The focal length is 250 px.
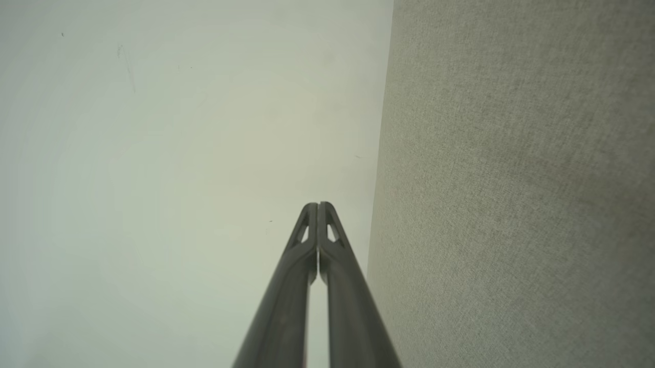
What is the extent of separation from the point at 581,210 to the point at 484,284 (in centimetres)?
8.7

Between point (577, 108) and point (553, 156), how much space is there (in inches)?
0.98

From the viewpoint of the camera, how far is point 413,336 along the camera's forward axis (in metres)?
0.300

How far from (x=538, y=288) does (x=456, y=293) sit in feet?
0.269

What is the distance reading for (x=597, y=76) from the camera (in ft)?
0.343

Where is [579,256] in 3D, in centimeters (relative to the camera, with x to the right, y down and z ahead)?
(12.4, 2.6, 11.8)

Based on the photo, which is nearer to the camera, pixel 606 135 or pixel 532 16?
pixel 606 135

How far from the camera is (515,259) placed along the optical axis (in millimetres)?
155

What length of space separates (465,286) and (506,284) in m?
0.044

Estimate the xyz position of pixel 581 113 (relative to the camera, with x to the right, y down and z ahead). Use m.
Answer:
(0.120, -0.043, 0.113)

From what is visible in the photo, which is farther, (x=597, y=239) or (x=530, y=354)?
(x=530, y=354)

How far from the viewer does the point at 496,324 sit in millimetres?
172

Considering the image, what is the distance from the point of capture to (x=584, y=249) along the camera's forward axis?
0.380ft

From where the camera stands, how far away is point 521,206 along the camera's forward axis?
0.150m

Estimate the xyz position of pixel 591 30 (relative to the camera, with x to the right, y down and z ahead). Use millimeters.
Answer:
(120, -79, 105)

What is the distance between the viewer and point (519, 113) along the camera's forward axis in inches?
5.77

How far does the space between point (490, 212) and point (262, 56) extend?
46.2 cm

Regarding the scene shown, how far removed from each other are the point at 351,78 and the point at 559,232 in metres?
0.448

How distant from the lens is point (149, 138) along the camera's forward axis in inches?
19.05

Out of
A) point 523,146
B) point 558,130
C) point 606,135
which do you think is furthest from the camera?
point 523,146

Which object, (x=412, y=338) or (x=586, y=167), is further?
(x=412, y=338)

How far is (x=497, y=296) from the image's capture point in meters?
0.171

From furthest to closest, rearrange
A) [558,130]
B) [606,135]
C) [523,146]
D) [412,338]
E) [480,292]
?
[412,338] → [480,292] → [523,146] → [558,130] → [606,135]
